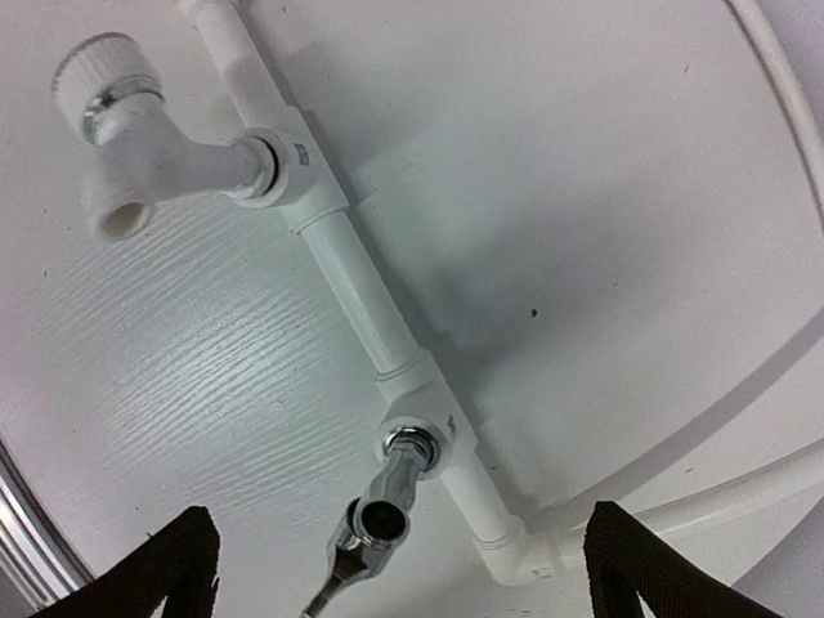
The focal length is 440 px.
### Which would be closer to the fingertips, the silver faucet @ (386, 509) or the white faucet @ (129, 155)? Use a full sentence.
The hand is nearer to either the silver faucet @ (386, 509) or the white faucet @ (129, 155), and that one is the silver faucet.

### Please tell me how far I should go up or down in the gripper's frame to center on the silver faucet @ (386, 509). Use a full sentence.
The up/down offset of the silver faucet @ (386, 509) from the tool axis, in the gripper's frame, is 5.4 cm down.

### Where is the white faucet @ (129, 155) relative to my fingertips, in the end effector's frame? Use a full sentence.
The hand-frame displacement from the fingertips to the white faucet @ (129, 155) is 8.0 cm left, 8.0 cm up and 5.2 cm forward.

